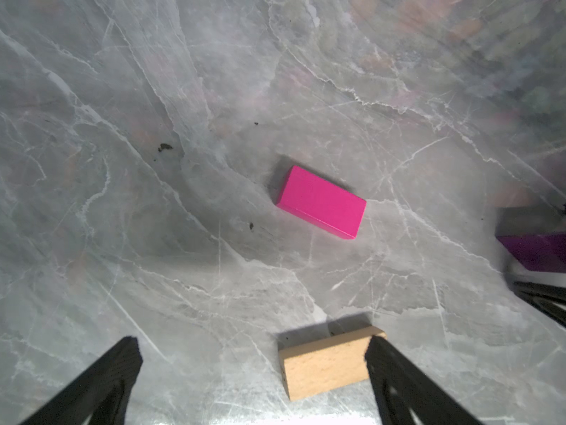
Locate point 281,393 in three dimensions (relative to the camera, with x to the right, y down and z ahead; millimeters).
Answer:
(-2, 117, 164)

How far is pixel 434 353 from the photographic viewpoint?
0.641 ft

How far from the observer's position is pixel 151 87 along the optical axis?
16.9cm

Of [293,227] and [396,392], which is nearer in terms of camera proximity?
[396,392]

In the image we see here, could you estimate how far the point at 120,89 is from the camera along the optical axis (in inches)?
6.40

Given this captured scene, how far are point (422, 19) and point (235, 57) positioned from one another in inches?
7.33

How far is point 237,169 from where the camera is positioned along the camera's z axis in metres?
0.177

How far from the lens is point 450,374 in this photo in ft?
0.643

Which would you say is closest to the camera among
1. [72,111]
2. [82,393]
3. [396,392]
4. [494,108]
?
[82,393]

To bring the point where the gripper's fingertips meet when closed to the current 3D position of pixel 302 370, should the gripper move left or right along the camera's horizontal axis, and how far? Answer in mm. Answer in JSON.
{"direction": "right", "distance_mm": 21}

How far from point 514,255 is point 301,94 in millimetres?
224

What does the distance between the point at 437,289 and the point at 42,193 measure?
297 millimetres

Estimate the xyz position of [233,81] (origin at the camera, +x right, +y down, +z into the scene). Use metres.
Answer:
(-0.040, -0.097, 0.185)

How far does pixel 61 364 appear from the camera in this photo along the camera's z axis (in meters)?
0.132

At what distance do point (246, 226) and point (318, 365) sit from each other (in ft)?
0.329

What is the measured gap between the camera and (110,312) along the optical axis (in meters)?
0.143

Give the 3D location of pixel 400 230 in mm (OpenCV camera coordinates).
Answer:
(94, 14, 203)

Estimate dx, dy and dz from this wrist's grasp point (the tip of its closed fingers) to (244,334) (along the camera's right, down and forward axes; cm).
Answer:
(-1.8, 2.8, 6.8)

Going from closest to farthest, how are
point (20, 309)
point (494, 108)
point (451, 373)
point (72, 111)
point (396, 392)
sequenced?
point (396, 392) < point (20, 309) < point (72, 111) < point (451, 373) < point (494, 108)

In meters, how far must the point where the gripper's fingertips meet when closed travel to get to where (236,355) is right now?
0.080

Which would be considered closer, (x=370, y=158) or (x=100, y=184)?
(x=100, y=184)

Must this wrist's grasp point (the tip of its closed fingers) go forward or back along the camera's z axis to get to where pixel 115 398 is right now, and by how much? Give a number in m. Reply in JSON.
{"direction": "back", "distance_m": 0.019}

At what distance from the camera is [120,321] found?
143 mm

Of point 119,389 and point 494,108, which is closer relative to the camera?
point 119,389

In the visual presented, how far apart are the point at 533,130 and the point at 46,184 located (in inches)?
16.37

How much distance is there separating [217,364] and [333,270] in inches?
4.04

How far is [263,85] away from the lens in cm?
19.1
